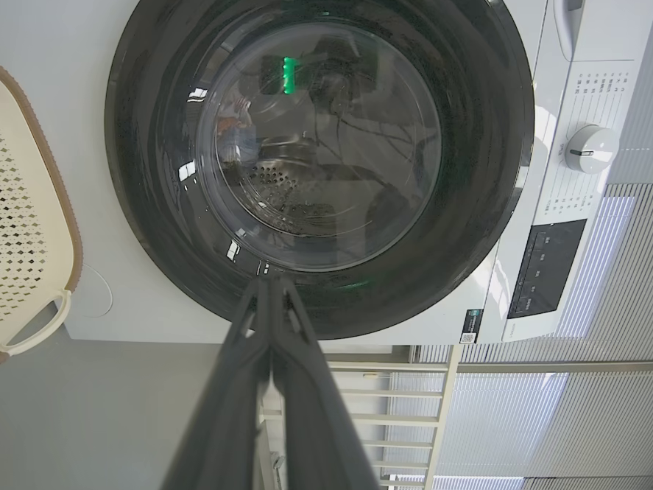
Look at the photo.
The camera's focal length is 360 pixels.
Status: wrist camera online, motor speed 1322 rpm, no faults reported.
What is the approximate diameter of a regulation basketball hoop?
A regulation basketball hoop is approximately 46 centimetres, or 18 inches, in diameter.

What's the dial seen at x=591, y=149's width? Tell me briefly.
Best guess: 49 mm.

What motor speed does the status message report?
The reported motor speed is 1322 rpm.

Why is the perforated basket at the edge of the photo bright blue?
The perforated basket is not bright blue; it is cream with a tan rim.

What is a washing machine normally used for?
A washing machine is normally used for cleaning clothes and other fabrics.

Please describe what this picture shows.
The picture, turned on its side, shows a white front-loading washing machine with a dark round door, a cream perforated basket beside it, and a dark gripper in the foreground.

